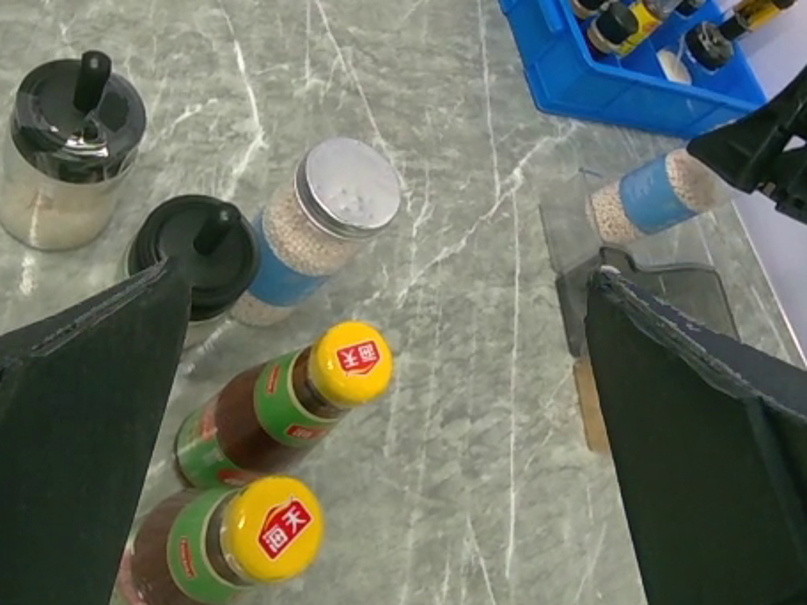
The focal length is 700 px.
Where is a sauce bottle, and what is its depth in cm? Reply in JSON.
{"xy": [279, 407], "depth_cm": 29.6}
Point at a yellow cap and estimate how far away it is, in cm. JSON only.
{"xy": [275, 518], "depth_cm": 22.8}
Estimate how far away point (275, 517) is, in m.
0.228
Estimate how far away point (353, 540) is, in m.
0.430
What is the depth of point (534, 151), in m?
0.714
